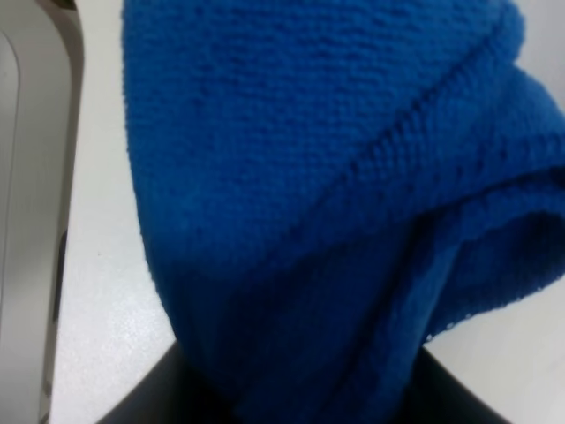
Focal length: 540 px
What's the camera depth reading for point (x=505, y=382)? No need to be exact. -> 21 cm
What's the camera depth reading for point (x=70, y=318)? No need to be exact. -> 21 cm
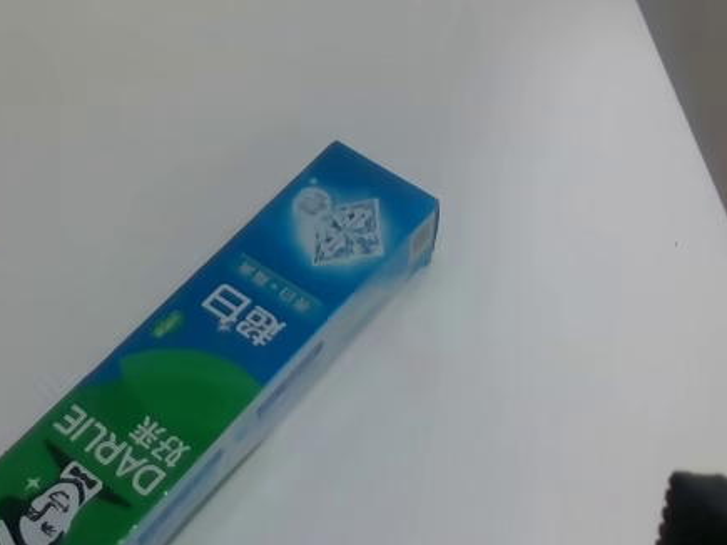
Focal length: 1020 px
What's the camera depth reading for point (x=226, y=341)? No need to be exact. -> 38 cm
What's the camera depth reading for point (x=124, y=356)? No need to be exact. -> 38 cm
